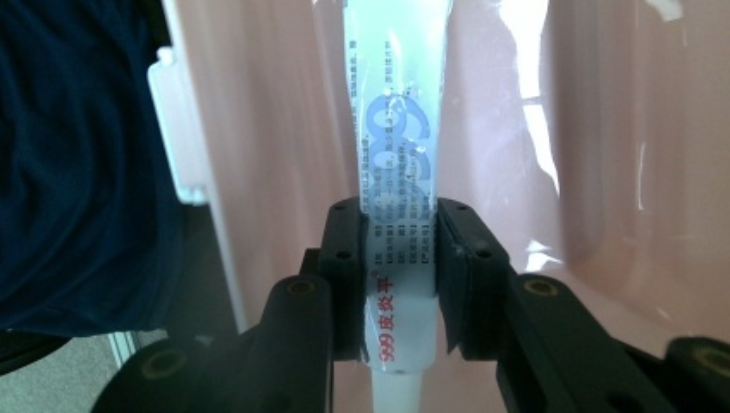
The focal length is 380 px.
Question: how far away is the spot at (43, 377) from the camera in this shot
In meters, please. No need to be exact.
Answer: 0.94 metres

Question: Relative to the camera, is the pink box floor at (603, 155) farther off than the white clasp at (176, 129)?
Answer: yes

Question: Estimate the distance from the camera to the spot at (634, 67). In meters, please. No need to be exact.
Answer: 0.19 metres

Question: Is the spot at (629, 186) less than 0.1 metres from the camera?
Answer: no

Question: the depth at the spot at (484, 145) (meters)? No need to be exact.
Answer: 0.21 metres

